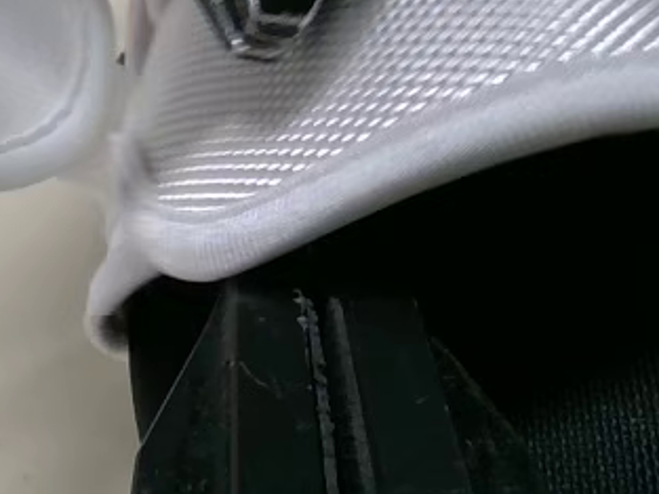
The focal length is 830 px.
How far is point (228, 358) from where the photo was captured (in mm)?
71

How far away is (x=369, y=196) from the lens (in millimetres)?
77

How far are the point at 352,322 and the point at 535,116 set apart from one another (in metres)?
0.024

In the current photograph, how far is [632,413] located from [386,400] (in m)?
0.033

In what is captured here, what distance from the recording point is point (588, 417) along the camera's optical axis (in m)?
0.090

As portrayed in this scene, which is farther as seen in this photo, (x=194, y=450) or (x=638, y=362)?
(x=638, y=362)

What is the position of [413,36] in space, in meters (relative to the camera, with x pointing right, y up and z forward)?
(0.008, 0.019, 0.077)

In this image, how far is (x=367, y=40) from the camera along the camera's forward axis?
0.078m

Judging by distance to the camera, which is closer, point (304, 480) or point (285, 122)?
point (304, 480)

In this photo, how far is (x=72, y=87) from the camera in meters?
0.097

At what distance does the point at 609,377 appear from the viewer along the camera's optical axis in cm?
9.1

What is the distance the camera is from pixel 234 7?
76 mm

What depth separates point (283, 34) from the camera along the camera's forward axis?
3.02 inches

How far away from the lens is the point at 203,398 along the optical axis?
0.068 m

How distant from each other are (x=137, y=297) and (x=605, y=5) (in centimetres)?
5.9

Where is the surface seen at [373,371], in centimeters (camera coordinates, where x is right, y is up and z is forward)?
(0.3, -1.0, 7.1)

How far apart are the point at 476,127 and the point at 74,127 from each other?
5.1cm

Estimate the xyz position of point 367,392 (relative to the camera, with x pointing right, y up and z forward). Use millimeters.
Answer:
(3, -12, 68)

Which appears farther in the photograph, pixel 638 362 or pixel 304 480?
pixel 638 362

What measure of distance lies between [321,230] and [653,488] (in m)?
0.041
